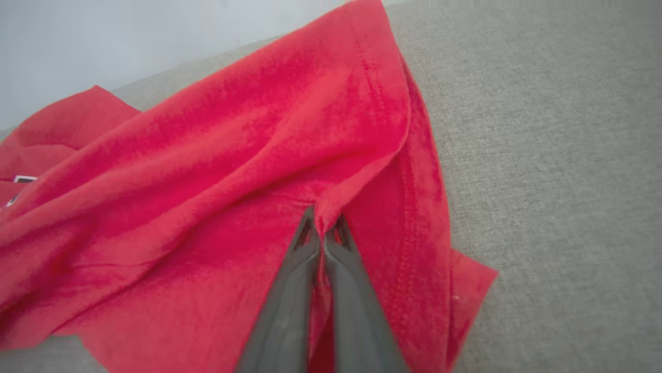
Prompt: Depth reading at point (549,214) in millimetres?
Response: Looks like 101mm.

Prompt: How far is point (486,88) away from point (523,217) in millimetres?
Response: That's roughly 80mm.

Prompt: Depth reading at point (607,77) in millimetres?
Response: Roughly 124mm.

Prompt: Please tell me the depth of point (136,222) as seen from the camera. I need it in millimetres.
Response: 125mm from the camera.

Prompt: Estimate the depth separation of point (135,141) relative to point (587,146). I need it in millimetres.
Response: 22mm, approximately.

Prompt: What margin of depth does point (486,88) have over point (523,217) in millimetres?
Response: It's 37mm farther away.

